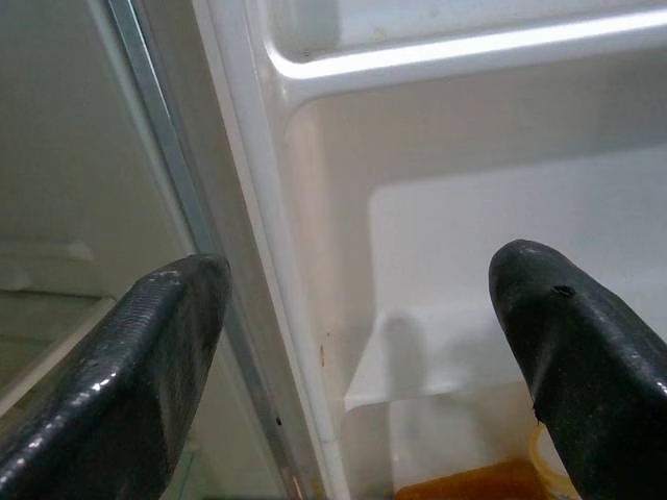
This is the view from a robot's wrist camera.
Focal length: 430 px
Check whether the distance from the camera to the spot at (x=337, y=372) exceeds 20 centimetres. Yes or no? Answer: yes
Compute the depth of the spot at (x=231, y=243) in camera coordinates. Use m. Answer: 0.287 metres
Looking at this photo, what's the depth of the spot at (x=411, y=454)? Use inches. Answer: 18.3 inches
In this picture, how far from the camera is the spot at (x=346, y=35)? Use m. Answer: 0.208 metres
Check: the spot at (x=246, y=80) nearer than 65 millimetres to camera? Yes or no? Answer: no
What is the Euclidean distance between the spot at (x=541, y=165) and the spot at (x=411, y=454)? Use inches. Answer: 13.7 inches
